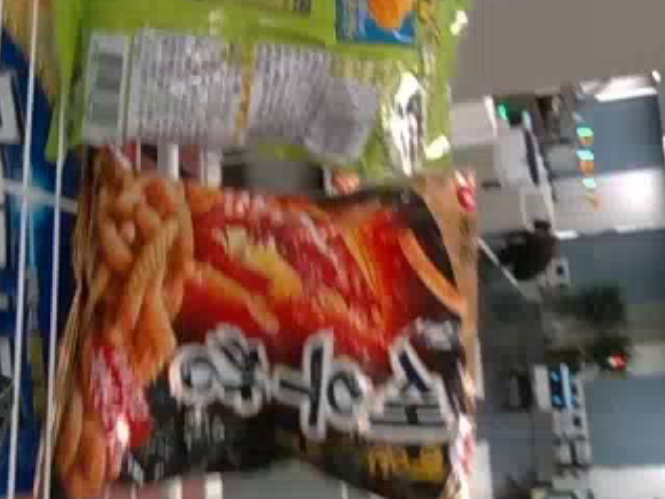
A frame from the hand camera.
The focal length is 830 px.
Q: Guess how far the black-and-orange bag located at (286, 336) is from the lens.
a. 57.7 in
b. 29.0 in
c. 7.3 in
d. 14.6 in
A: d
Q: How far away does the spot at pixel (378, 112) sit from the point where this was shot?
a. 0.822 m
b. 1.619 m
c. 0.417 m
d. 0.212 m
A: c
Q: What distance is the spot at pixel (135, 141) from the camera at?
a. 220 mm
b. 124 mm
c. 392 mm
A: c
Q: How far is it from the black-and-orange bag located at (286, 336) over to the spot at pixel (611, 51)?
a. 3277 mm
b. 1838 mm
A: b
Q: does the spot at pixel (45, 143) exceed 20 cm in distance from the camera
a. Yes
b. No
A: a
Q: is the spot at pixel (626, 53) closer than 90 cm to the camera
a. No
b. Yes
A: a
